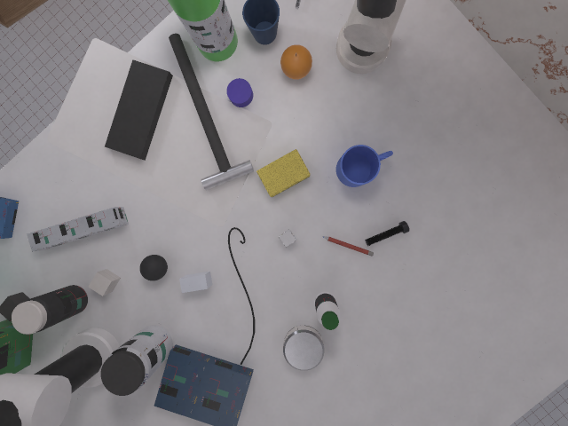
What is the depth value of the can located at <303, 348>, in metres? -> roughly 0.689 m
Please report the distance between the lens and the bolt located at <389, 233>. Answer in metres. -> roughly 0.694 m
Tell me how far it is between pixel <66, 361> and the bottle located at <327, 311>. Answer in metres. -> roughly 0.501 m
please estimate depth for pixel <461, 42>
Answer in metres. -> roughly 0.701 m
From where this photo was taken, how far away is the bottle located at <327, 311>, in metres? -> roughly 0.612 m
Depth of pixel <330, 303> from the viewer, in metres? -> roughly 0.634 m
